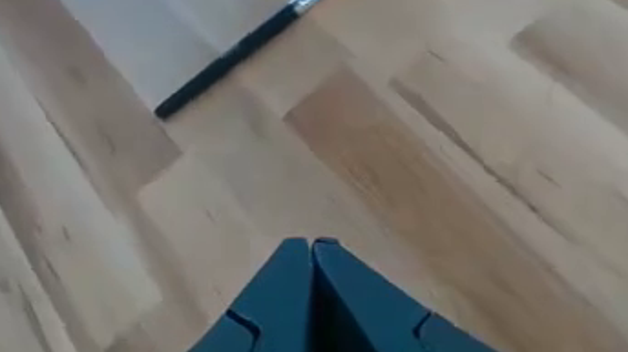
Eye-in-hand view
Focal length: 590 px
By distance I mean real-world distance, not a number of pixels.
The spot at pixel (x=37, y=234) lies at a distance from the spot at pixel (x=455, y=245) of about 7.4 inches.
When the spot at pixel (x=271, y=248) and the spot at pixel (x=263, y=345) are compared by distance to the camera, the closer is the spot at pixel (x=263, y=345).
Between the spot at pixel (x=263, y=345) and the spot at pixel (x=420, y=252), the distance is 6.8 inches.
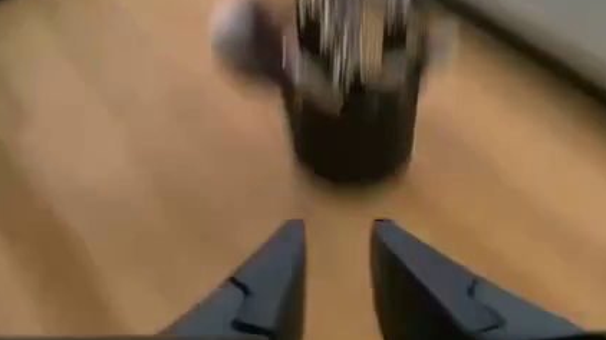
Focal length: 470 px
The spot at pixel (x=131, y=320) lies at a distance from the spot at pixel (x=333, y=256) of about 5.0 inches.
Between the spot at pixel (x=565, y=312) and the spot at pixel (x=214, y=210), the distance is 8.4 inches.
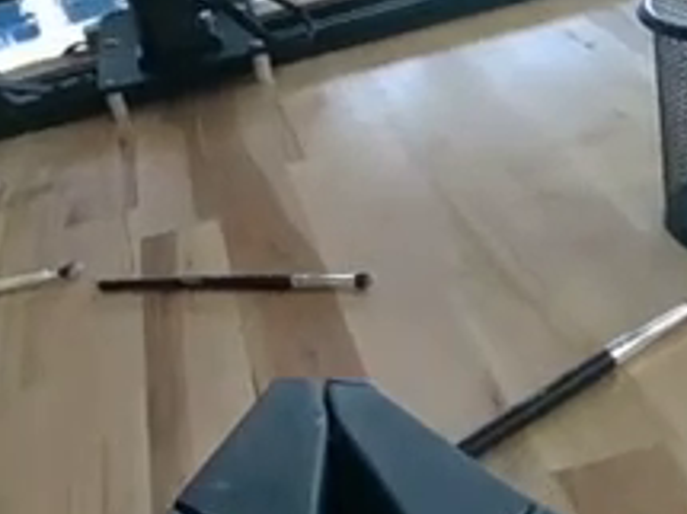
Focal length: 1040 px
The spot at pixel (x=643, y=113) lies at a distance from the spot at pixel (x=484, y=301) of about 7.4 inches.
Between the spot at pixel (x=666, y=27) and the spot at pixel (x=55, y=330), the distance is 11.6 inches.
